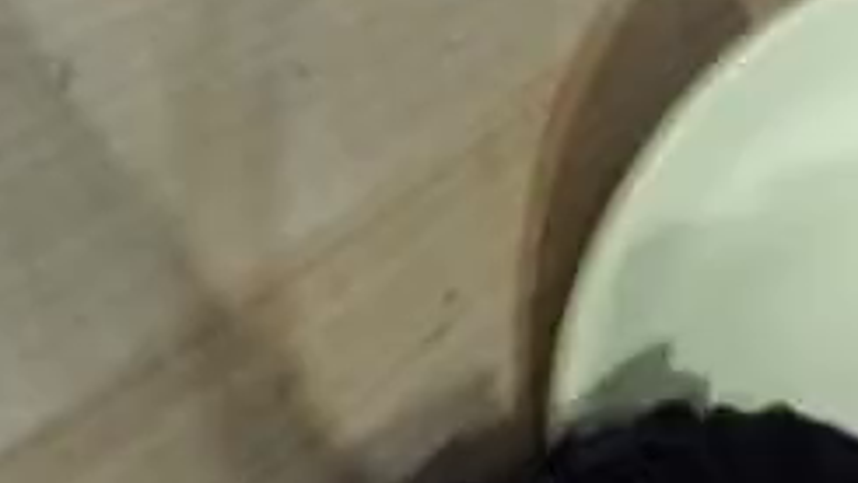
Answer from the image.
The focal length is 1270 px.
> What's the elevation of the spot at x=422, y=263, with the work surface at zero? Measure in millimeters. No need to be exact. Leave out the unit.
0
